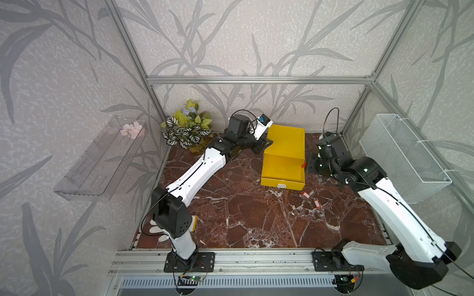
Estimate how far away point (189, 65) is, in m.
0.92
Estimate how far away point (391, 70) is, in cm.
86.1
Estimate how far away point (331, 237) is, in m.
0.81
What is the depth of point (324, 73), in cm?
96.3
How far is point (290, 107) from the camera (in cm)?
113.0
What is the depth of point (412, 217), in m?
0.40
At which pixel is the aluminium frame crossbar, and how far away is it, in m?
(151, 81), 0.952 m
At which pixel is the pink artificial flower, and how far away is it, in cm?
(133, 130), 78.2 cm
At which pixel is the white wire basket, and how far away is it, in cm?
(420, 177), 58.9 cm
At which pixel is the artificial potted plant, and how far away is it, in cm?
(189, 129), 87.4 cm
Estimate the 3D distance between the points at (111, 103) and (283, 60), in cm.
79.8
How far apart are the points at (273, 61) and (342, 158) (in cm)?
64.1
